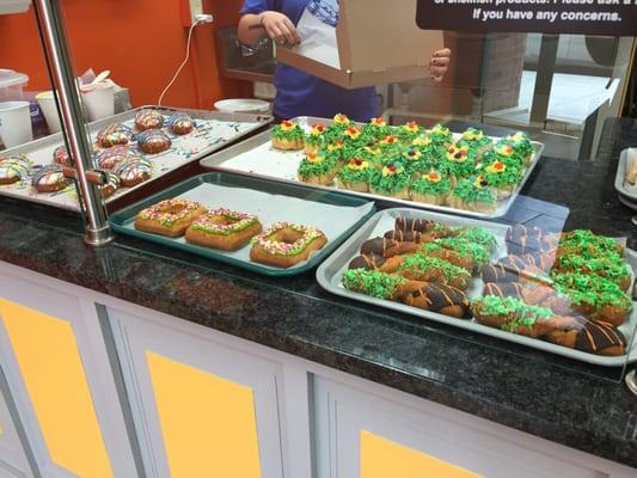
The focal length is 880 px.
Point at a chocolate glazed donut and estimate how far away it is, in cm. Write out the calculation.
Position in the image: (590, 337)
Edge pixels: (546, 335), (625, 342)
Size in pixels = sqrt((625 - 546)^2 + (342 - 335)^2) = 79 px
True size ≈ 10.8 cm
Depth = focal length * true size / size in pixels = 880 * 10.8 / 79 = 120.3 cm
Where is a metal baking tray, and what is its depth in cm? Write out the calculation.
Position in the image: (289, 164)
Edge pixels: (203, 159), (516, 195)
Size in pixels = sqrt((516 - 203)^2 + (195 - 159)^2) = 315 px
True size ≈ 64.1 cm
Depth = focal length * true size / size in pixels = 880 * 64.1 / 315 = 179.1 cm
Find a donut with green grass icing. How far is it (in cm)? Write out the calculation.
Position in the image: (374, 283)
Edge pixels: (342, 279), (402, 288)
Size in pixels = sqrt((402 - 342)^2 + (288 - 279)^2) = 61 px
True size ≈ 9.0 cm
Depth = focal length * true size / size in pixels = 880 * 9.0 / 61 = 129.8 cm
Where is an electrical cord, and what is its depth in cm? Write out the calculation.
Position in the image: (183, 62)
Edge pixels: (160, 105), (201, 18)
Size in pixels = sqrt((201 - 160)^2 + (105 - 18)^2) = 96 px
True size ≈ 32.9 cm
Depth = focal length * true size / size in pixels = 880 * 32.9 / 96 = 301.6 cm
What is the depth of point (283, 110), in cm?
208.0
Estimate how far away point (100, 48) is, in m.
2.755
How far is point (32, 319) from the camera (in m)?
1.631
